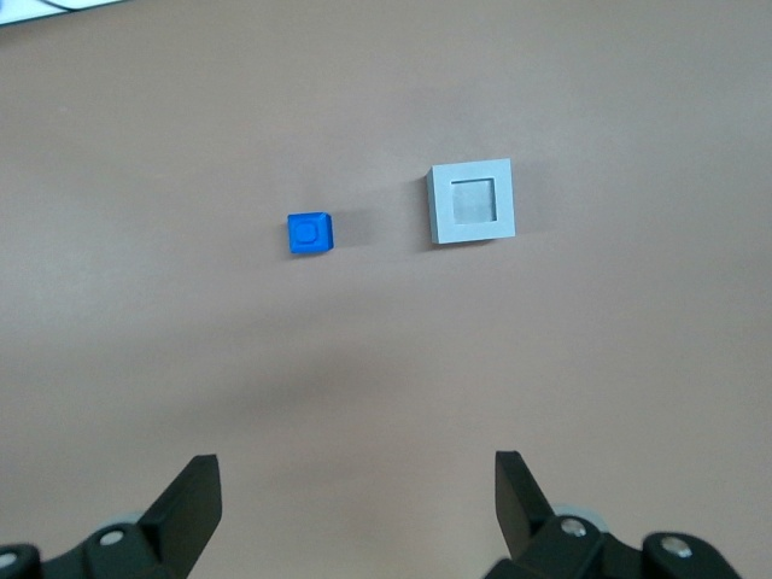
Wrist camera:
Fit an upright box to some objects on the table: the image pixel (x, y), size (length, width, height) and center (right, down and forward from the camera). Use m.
1. small blue cube: [310, 232], [0.047, 0.046, 0.088], [-0.089, -0.070, 0.575] m

